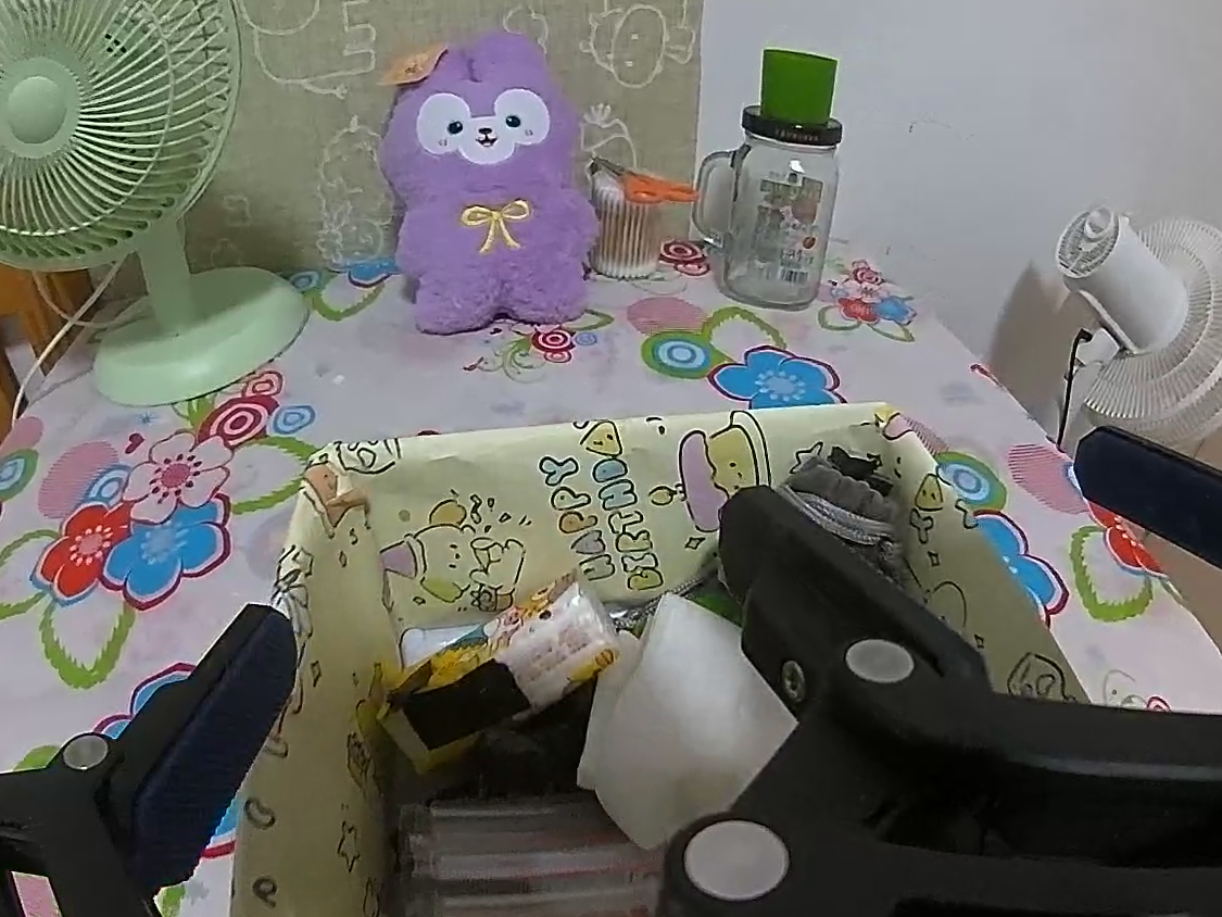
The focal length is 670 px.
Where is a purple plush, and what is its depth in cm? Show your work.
Position in the image: (499, 227)
Edges: (400, 198), (574, 170)
Apparent size = sqrt((574 - 400)^2 + (198 - 170)^2) = 176 px
True size: about 11.9 cm
Depth = focal length * true size / apparent size = 670 * 11.9 / 176 = 45.3 cm
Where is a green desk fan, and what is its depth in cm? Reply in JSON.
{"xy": [76, 50], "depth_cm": 21.6}
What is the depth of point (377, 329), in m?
0.448
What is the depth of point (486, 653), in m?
0.178
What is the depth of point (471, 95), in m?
0.418
